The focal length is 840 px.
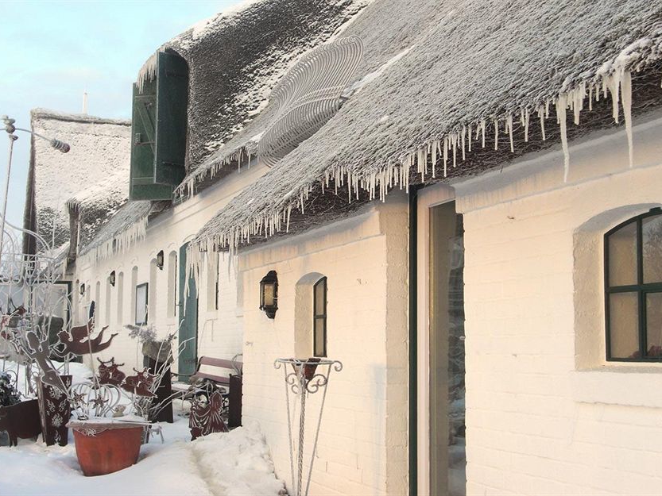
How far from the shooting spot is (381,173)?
15.5 ft

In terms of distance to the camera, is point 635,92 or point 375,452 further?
point 375,452

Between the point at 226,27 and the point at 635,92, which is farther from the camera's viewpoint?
the point at 226,27

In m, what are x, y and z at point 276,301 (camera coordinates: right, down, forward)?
(-0.53, 0.51, 8.05)

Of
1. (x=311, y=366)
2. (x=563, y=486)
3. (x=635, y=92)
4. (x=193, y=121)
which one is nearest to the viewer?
(x=635, y=92)

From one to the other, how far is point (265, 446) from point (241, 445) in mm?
221

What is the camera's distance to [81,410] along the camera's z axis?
8.91 meters

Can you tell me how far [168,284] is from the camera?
1486cm

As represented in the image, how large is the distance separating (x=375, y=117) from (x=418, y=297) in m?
1.34

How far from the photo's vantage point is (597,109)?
3.75 meters

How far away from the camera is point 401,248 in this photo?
6143mm

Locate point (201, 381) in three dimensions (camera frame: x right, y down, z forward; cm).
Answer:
(-186, 192, 1201)

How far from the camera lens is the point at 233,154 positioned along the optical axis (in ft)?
36.0

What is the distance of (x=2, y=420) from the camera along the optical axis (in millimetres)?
9161

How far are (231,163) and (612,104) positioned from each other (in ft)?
26.8

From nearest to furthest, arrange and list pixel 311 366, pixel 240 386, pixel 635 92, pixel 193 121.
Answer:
pixel 635 92
pixel 311 366
pixel 240 386
pixel 193 121

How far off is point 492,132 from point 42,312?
1054 centimetres

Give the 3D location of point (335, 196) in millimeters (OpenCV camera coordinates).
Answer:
(34, -373, 6052)

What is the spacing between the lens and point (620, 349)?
13.8 feet

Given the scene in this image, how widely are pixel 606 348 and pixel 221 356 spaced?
8374 mm

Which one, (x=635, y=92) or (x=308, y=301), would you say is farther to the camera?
(x=308, y=301)

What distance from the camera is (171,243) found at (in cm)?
1482

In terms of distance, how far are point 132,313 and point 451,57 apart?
43.4ft
